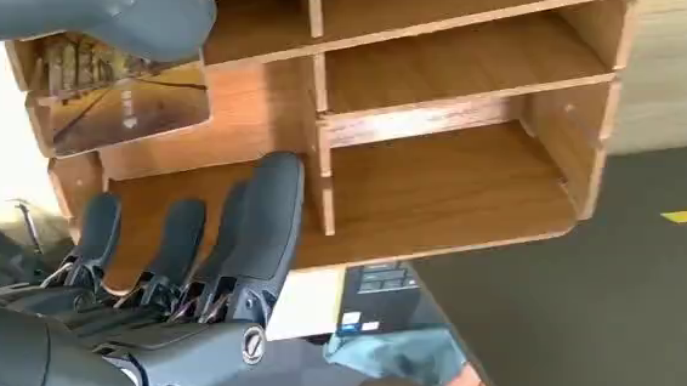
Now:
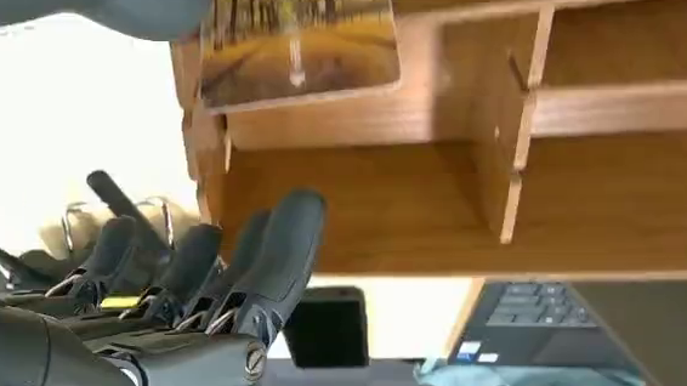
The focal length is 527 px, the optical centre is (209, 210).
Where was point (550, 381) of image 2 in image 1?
[433, 345]
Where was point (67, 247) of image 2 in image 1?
out of view
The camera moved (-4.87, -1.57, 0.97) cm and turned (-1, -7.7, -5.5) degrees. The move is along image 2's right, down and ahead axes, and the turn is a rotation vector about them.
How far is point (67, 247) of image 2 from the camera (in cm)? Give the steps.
In image 1: out of view, so can't triangulate
Estimated depth ≈ 43.8 cm
